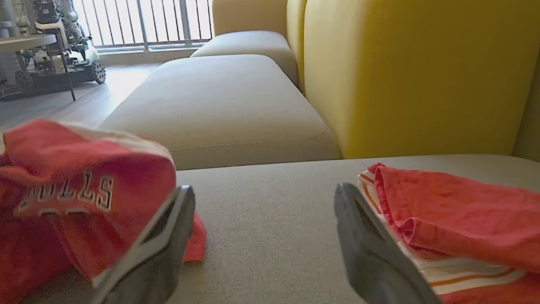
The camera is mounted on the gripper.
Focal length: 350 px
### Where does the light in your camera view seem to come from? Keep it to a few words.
Daylight from the background windows

### I need the actual distance from the mustard-yellow padded backrest located at <421, 44> to the spot at pixel <240, 68>, not the on-screen one. Reply in plain English.
Approximately 84.0cm.

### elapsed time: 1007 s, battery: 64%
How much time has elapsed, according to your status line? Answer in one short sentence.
The elapsed time is 1007 s.

### Tell me the distance from the viewpoint to the spot at pixel <28, 30>. Reply in plain English.
Approximately 274.3cm.

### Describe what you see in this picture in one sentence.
Two crumpled red and white pieces of fabric lie on a grey seat on either side of two dark gripper fingers, with more grey seats and yellow backrests behind them and a railing beyond the window.

### I need to know if the mustard-yellow padded backrest located at <421, 44> is closer than 35cm to the camera.
No

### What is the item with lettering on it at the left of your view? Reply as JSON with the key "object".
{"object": "red garment"}

### For the log: distance between the spot at pixel <223, 299> and the spot at pixel <298, 228>? Reply in plain English.
Best guess: 11.0cm.

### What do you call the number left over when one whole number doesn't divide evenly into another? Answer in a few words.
The remainder

